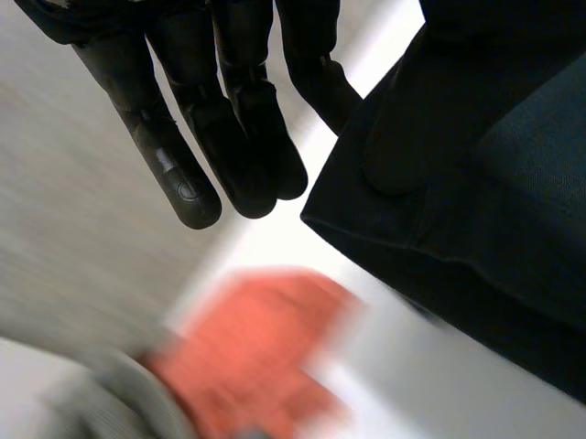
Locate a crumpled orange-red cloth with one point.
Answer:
[265, 347]

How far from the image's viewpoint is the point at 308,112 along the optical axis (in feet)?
2.26
